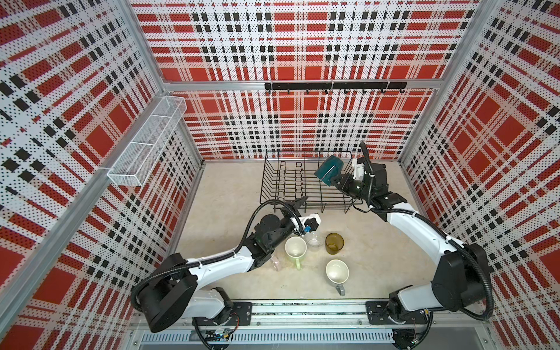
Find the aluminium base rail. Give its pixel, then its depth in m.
(275, 323), 0.746 m
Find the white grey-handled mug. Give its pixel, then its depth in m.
(337, 271), 0.851 m
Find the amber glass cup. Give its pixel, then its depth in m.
(334, 242), 0.901 m
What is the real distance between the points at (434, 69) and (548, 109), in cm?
43.8
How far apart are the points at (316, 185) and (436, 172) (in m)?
0.561
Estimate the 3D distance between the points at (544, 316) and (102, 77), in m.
1.418
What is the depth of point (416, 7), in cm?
72.6
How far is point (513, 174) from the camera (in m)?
0.645
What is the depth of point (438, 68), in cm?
88.5
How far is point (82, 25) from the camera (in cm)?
58.7
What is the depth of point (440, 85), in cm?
91.1
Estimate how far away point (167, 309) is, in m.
0.410
